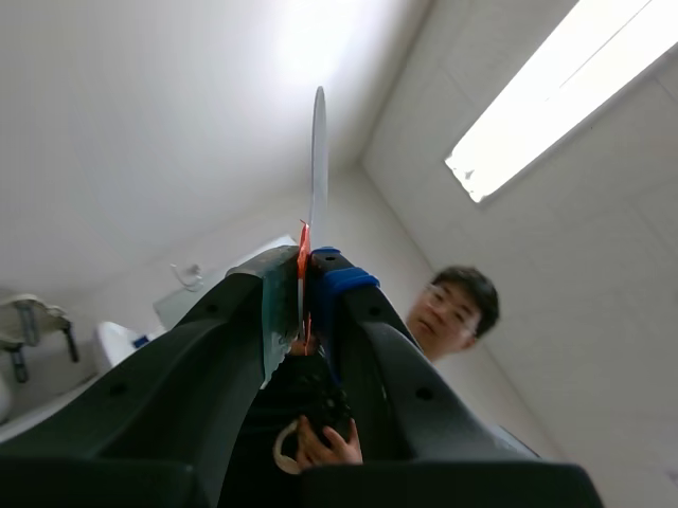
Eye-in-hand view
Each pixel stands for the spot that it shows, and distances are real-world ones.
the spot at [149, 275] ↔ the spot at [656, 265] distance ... 7 feet.
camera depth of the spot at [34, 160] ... 4 feet.
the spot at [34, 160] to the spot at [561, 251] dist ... 6 feet.
